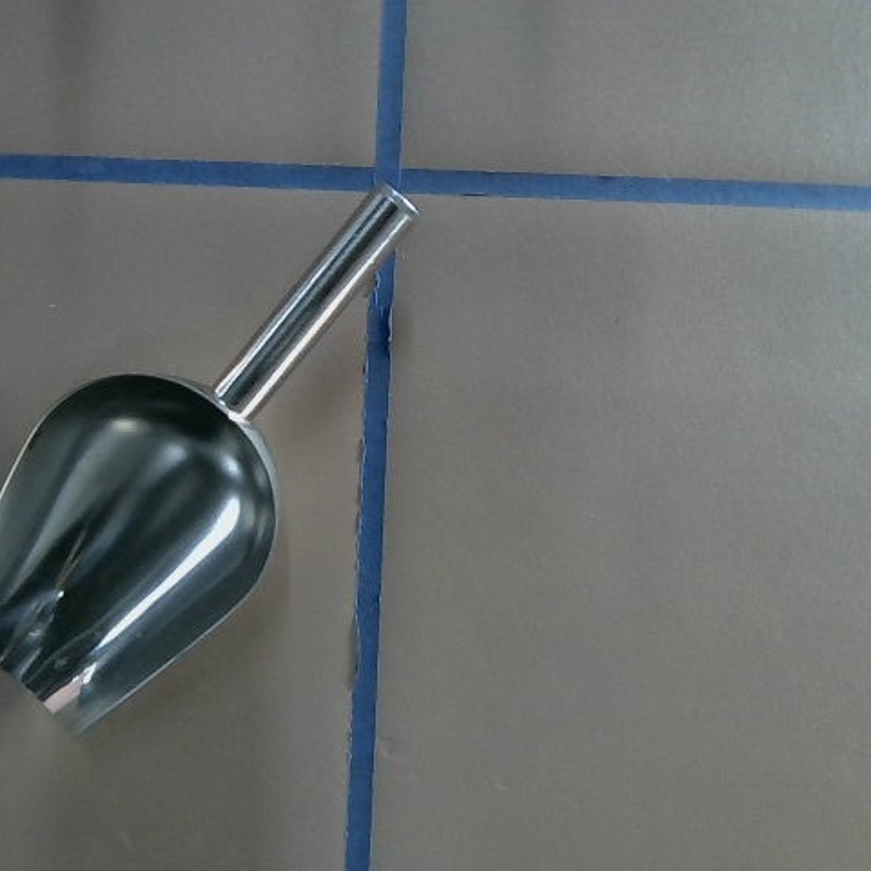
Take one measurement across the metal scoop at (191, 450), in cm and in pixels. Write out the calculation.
True span ≈ 22.9 cm
Edge pixels: (8, 670), (403, 199)
Apparent span = √((403 - 8)² + (670 - 199)²) = 615 px
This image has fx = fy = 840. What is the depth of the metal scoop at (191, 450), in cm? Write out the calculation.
Depth = focal length · true span / apparent span = 840 · 22.9 / 615 = 31.3 cm
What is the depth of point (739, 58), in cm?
34.7
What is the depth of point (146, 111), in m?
0.348
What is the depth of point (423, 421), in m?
0.347
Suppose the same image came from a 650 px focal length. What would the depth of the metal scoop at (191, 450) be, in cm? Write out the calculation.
Depth = focal length · true span / apparent span = 650 · 22.9 / 615 = 24.2 cm
